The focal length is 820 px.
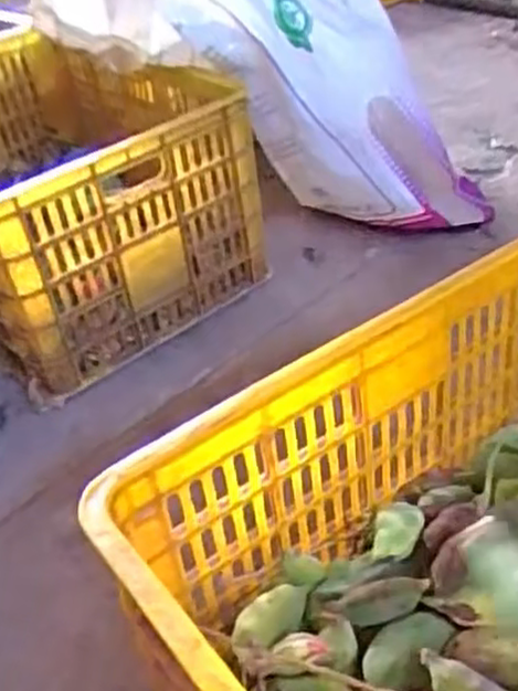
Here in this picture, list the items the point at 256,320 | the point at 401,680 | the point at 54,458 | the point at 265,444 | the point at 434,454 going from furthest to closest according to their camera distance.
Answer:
the point at 256,320, the point at 54,458, the point at 434,454, the point at 265,444, the point at 401,680

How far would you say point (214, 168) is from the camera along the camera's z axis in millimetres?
1134

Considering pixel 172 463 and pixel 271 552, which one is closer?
pixel 172 463

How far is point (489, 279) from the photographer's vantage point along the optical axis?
28.71 inches

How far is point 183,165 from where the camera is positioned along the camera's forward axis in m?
1.090

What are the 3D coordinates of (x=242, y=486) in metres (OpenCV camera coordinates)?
(-0.013, 0.110, 0.645)

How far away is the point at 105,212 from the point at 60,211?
6.3cm

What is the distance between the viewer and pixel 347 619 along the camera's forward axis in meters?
0.609

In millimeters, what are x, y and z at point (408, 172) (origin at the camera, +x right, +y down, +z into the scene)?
(230, -267, 1251)

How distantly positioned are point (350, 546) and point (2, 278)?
52.9cm

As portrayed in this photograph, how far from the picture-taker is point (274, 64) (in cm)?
113.0

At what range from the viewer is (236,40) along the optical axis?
109.5cm

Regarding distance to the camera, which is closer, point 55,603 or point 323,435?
point 323,435

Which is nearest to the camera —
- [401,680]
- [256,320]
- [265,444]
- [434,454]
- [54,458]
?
[401,680]

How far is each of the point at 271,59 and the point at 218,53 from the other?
72 millimetres

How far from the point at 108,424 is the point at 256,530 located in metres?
0.453

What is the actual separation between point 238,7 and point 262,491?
702mm

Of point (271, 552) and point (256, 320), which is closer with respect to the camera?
point (271, 552)

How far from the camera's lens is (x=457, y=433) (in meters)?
0.804

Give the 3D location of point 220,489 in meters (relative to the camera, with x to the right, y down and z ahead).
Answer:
(-0.029, 0.110, 0.633)

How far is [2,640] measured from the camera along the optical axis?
837 millimetres

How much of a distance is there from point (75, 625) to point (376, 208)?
77.5 cm

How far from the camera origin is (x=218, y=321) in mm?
1228
